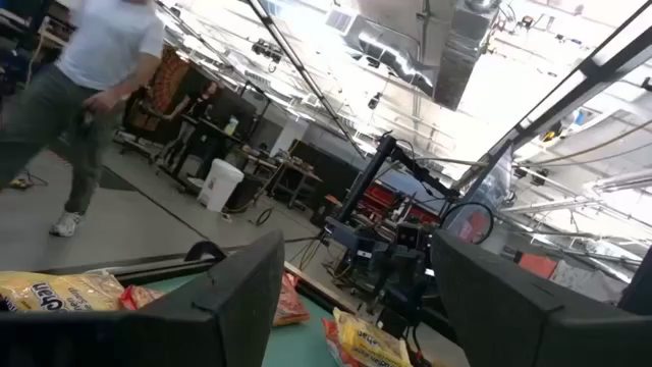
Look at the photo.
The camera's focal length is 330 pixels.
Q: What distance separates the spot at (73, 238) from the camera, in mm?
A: 2092mm.
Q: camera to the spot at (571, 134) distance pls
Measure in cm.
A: 346.6cm or so.
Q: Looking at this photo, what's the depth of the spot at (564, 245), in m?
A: Maybe 4.384m.
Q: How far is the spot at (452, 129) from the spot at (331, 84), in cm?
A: About 186.7cm apart.
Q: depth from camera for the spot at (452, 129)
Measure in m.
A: Somewhere near 4.559m.
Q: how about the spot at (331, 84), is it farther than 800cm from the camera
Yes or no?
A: No
